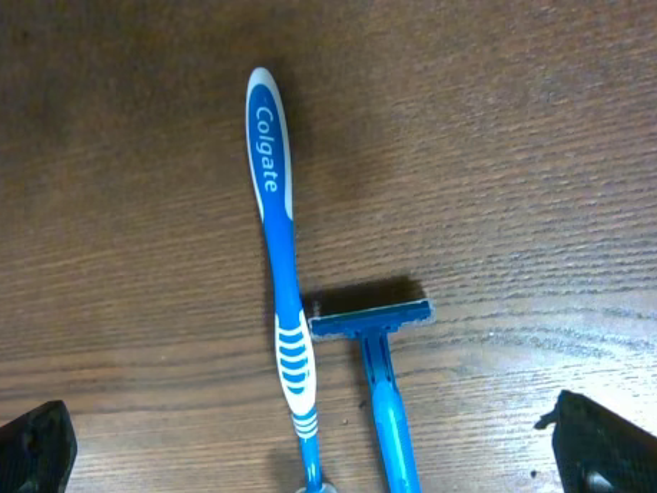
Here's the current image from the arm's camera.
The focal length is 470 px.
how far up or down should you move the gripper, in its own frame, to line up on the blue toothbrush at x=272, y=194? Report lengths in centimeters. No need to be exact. You'd move 3cm up.
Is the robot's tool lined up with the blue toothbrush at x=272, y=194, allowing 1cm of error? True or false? False.
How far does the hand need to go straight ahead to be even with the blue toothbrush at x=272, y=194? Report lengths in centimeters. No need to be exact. Something like 7cm.
